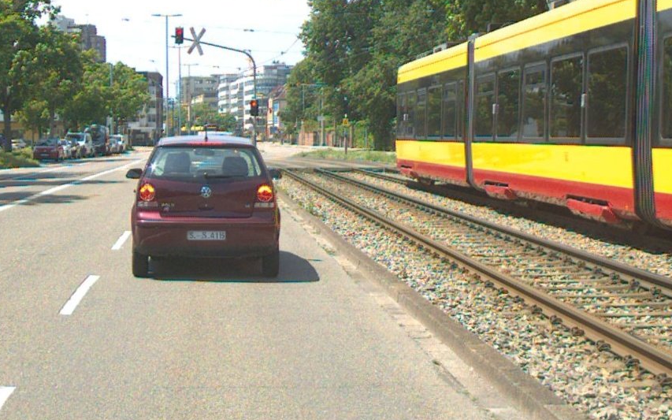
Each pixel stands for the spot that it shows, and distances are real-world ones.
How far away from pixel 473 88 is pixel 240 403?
20.5 m

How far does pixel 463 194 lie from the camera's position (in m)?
31.1

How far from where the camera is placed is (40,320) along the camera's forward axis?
1043 centimetres

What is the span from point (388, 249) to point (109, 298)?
231 inches

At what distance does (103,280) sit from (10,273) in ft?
3.99

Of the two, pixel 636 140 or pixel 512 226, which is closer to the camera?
pixel 636 140

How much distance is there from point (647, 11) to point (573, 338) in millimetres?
7734

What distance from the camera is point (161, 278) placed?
44.1 ft

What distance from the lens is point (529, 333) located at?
9.89 metres

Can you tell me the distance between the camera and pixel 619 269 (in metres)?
14.3

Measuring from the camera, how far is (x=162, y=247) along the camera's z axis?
1299cm

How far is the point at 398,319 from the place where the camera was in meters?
10.8

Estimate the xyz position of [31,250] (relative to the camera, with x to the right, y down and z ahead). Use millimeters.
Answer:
(-3950, 518, 16331)

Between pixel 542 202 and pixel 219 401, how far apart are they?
16765mm

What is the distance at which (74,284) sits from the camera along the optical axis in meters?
12.8

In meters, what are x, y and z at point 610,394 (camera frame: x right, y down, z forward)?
(1.57, 1.01, 7.57)

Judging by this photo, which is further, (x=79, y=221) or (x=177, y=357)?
(x=79, y=221)

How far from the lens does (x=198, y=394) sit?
7.51m

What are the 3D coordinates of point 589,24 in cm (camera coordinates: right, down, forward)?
(370, -259, 1886)

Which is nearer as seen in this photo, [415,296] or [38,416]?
[38,416]

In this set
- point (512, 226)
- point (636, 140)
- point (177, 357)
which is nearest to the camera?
point (177, 357)

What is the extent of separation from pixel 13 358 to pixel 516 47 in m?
16.1

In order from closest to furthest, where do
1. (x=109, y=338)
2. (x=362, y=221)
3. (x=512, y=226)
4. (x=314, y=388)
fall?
(x=314, y=388) → (x=109, y=338) → (x=512, y=226) → (x=362, y=221)
